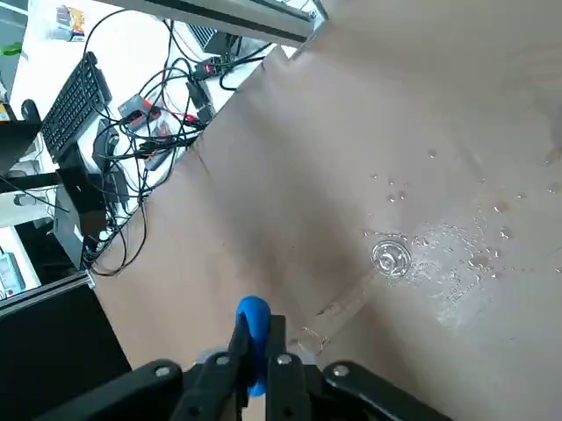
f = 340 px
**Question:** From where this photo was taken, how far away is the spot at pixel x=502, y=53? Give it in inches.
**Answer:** Around 15.0 in.

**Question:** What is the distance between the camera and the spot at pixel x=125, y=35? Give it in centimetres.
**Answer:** Somewhere near 76.9 cm.

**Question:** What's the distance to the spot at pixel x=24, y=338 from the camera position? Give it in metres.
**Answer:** I'd say 1.045 m.

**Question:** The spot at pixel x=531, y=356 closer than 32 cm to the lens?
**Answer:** no

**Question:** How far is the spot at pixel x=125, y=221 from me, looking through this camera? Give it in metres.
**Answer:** I'd estimate 0.975 m.

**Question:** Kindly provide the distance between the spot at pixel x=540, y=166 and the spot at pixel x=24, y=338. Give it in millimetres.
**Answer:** Straight line: 1353 mm.

